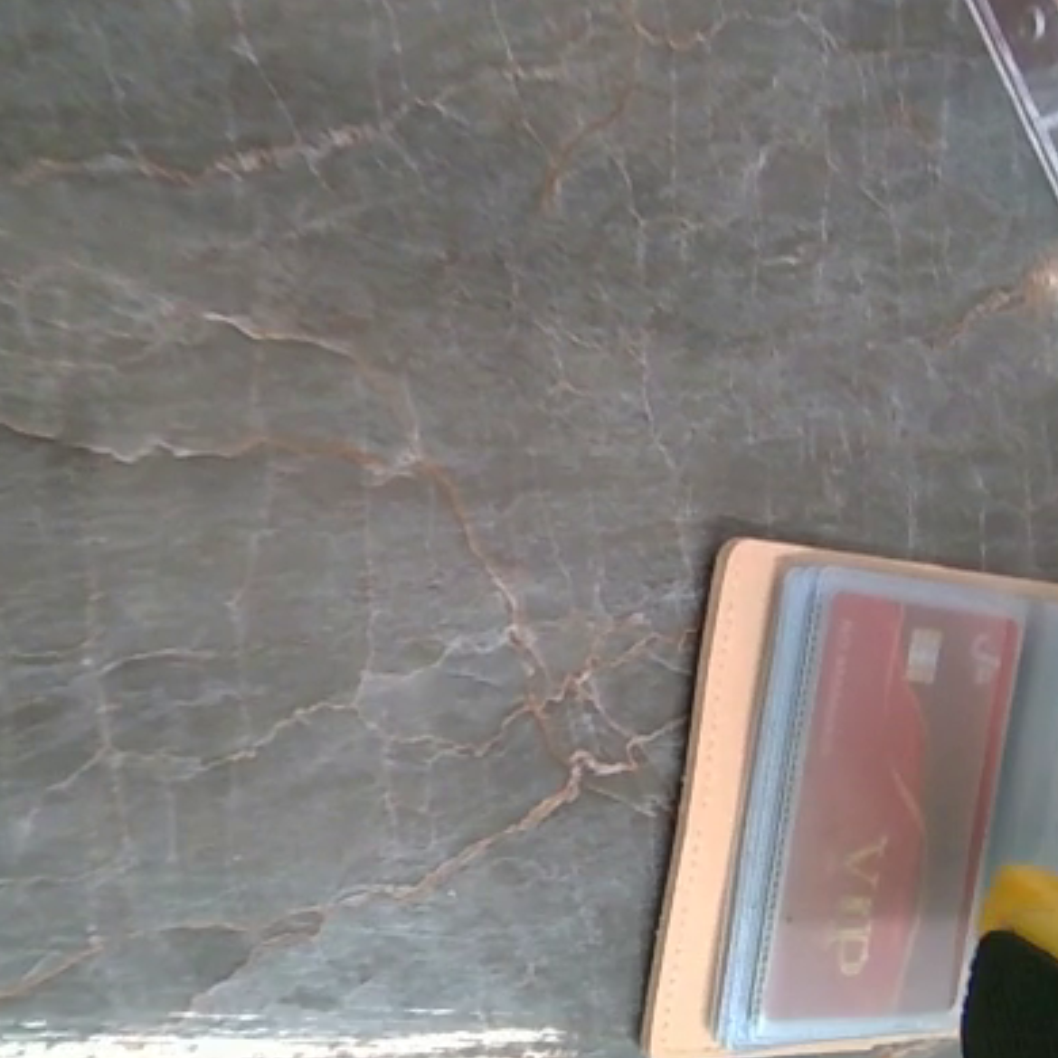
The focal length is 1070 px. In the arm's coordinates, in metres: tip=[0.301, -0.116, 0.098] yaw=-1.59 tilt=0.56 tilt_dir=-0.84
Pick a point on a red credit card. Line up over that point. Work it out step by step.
Red credit card: pixel (915, 676)
Spot straight below the gripper: (227, 743)
Offset right in the picture ≈ 0.139 m
Offset up in the picture ≈ 0.000 m
Picture right, in the arm's axes = (cos(yaw), sin(yaw)) = (cos(-1.59), sin(-1.59)) = (-0.019, -1.000)
Picture up, in the arm's axes = (-sin(yaw), cos(yaw)) = (1.000, -0.019)
Move = offset right × picture right + offset up × picture up = 0.139 × (-0.019, -1.000) + 0.000 × (1.000, -0.019) = (-0.003, -0.139) m
Goal = tip + move = (0.301, -0.116) + (-0.003, -0.139) = (0.298, -0.255) m
Length of the move = √((-0.003)² + (-0.139)²) = 0.139 m
Lined up to begin with (within 0.02 m)? 0.139 ≥ 0.02, so no
